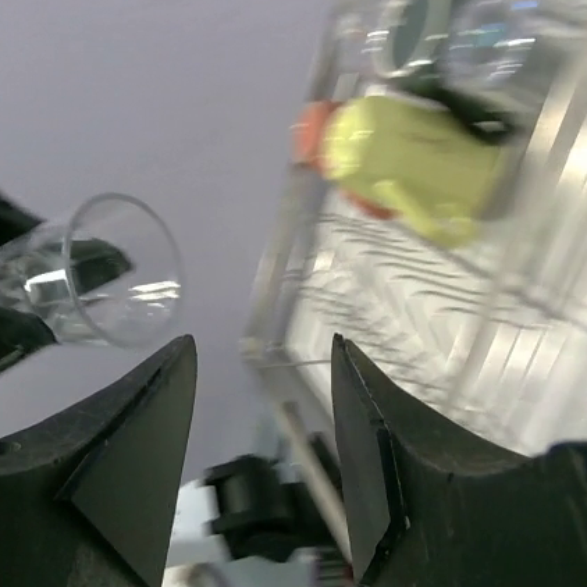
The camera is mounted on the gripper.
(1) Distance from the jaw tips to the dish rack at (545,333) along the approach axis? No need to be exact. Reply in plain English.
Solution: Moving straight along its axis, the tool tip reaches the level of the dish rack after 137 mm.
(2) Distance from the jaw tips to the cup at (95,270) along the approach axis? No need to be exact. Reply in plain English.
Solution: Moving straight along its axis, the tool tip reaches the level of the cup at (95,270) after 75 mm.
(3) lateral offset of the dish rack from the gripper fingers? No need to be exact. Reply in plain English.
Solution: The lateral shift required before the jaws line up with the dish rack is 190 mm to the right.
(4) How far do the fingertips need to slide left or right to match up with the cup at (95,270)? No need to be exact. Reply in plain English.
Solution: The TCP must translate sideways to align with the cup at (95,270), by 77 mm to the left.
